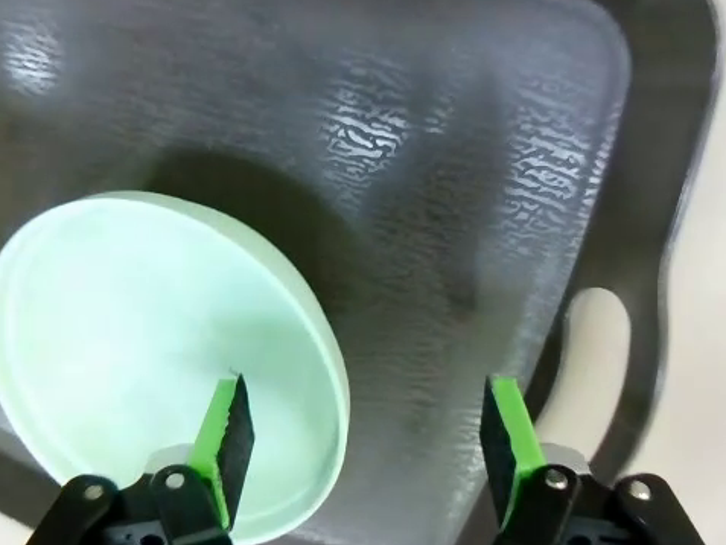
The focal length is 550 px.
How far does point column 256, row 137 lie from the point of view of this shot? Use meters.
Roughly 0.168 m.
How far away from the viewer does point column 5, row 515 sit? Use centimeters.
Roughly 22.4 cm.
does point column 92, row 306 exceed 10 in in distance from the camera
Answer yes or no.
No
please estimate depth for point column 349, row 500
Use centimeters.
Close to 21.8 cm.
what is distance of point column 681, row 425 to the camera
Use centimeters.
It's 19.1 cm away.
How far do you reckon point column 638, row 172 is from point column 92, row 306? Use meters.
About 0.166 m, straight-line.
